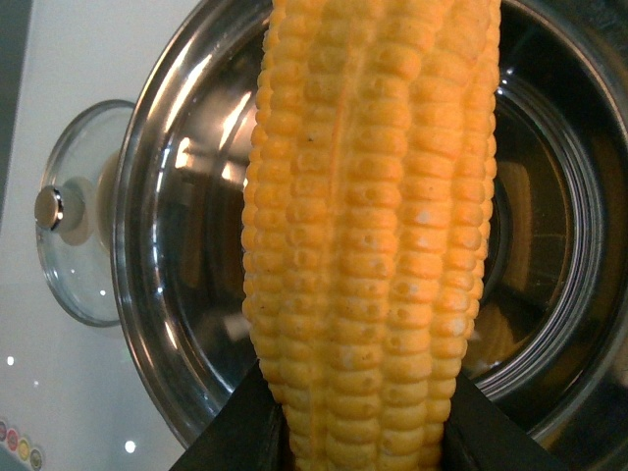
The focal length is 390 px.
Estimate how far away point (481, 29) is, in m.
0.07
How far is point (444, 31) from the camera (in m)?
0.06
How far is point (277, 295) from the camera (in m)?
0.07
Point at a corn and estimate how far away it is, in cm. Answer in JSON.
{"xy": [371, 171], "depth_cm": 6.2}
